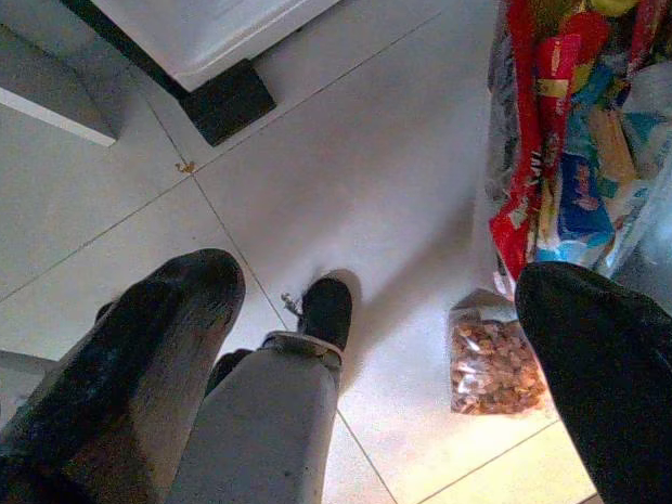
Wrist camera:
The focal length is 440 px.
Would the surface at [451, 238] be more than 40 cm from the camera in this shot?
Answer: yes
What's the distance between the surface at [143, 11] and the surface at [134, 235]?
Answer: Around 30.4 cm, point to point.
Give the range difference of the surface at [401, 14] relative to the surface at [564, 185].
Answer: 35.5 cm more distance.
Of the surface at [591, 191] and the surface at [221, 298], which lies nearer to the camera?
Answer: The surface at [221, 298], I think.
